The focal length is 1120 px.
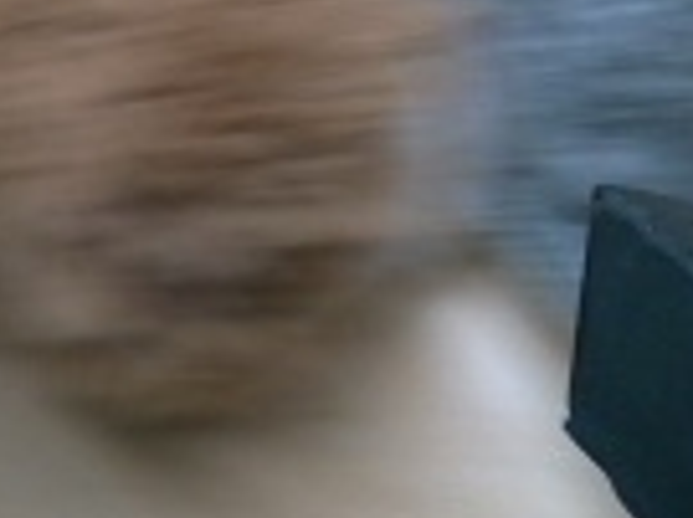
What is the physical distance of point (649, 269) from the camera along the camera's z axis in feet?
0.313

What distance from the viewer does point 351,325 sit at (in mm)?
196

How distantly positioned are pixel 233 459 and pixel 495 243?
6.1cm

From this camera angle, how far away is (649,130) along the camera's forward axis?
8.49 inches

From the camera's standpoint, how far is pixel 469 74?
0.221m

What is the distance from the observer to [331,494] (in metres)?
0.180

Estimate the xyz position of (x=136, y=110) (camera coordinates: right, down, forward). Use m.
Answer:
(-0.031, -0.022, 0.162)

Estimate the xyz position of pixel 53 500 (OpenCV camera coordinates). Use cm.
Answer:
(-4.7, 3.9, 17.8)

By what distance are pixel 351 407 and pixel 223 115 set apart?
0.180 ft

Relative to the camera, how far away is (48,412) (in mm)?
186

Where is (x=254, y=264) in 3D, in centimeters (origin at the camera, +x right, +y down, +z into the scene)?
(-1.4, 0.1, 16.4)

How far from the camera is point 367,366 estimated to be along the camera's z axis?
0.630ft

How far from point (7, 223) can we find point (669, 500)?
10.4 centimetres

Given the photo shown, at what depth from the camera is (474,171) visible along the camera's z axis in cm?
21.2

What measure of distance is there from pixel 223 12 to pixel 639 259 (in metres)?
0.089

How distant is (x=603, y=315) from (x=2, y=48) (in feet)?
0.339

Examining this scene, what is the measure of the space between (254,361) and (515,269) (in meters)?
0.053

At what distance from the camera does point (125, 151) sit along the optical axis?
0.161 m
